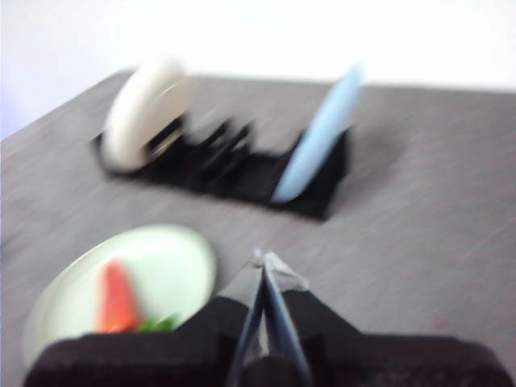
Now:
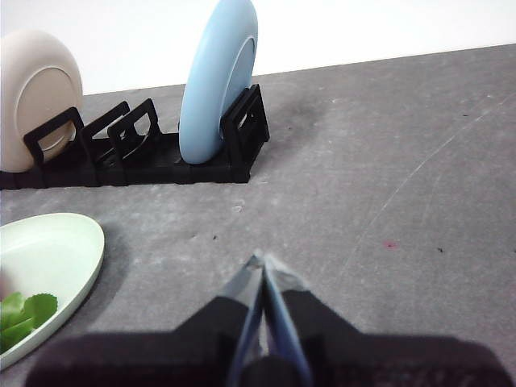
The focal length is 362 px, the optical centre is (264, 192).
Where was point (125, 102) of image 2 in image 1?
[226, 121]
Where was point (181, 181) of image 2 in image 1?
[270, 207]
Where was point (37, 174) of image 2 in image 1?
[149, 174]
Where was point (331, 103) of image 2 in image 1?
[412, 140]
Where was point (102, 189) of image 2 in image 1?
[202, 199]
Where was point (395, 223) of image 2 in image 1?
[454, 300]
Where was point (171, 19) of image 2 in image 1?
[267, 20]
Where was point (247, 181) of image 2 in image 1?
[326, 220]
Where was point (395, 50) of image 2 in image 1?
[485, 84]
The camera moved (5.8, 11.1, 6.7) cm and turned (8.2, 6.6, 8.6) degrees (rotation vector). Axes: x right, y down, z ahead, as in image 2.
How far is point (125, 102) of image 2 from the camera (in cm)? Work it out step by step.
Same point in image 1: (226, 121)
Lens distortion: small
Corrected for the turn = (226, 121) rotated by (-8.2, -6.6, -8.6) degrees = (178, 182)
Disparity in y = 182 − 102 = 80 px
Pixels from centre = 182 − 192 = -10 px
Depth = (focal length × move down − pixels from centre × move ahead) / disparity = (362 × 11.1 − (-10) × 6.7) / 80 = (4018.2 − (-67)) / 80 = 4085.2 / 80 = 51.1 cm
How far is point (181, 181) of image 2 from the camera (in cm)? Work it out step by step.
Same point in image 1: (270, 207)
Lens distortion: small
Corrected for the turn = (270, 207) rotated by (-8.2, -6.6, -8.6) degrees = (234, 262)
Disparity in y = 262 − 181 = 81 px
Pixels from centre = 262 − 192 = 70 px
Depth = (focal length × move down − pixels from centre × move ahead) / disparity = (362 × 11.1 − 70 × 6.7) / 81 = (4018.2 − 469) / 81 = 3549.2 / 81 = 43.8 cm
